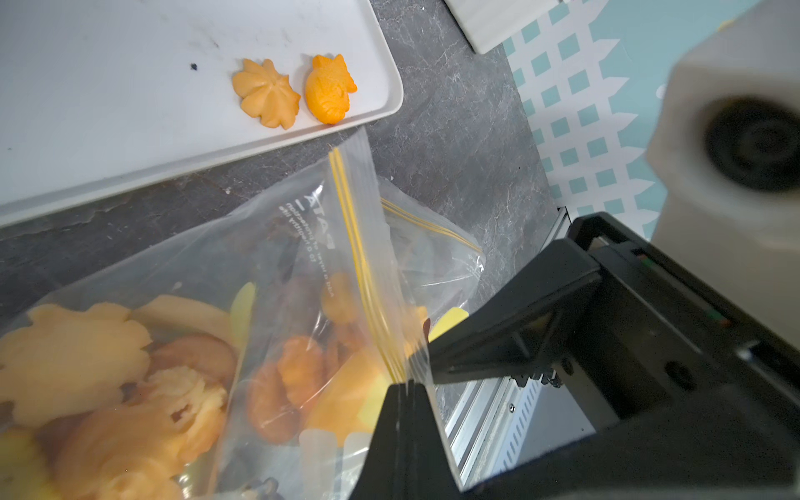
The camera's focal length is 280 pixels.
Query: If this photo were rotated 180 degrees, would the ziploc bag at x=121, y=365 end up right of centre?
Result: yes
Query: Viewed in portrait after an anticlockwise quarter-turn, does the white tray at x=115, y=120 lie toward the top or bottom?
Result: bottom
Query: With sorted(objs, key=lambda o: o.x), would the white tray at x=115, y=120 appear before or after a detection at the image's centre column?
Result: before
